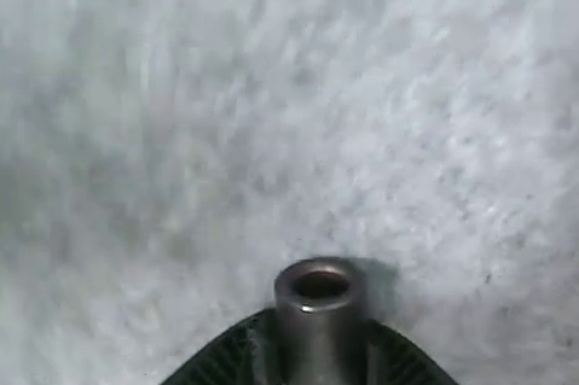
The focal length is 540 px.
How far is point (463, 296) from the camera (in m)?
0.12
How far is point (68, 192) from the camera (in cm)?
11.1
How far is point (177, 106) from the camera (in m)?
0.10
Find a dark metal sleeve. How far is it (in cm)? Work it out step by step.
Location: (319, 343)
Opposite edges: (280, 350), (366, 342)
Apparent span = √((366 - 280)² + (350 - 342)²) = 86 px
Real span ≈ 1.8 cm
Distance from the camera = focal length · real span / apparent span = 540 · 1.8 / 86 = 11.3 cm
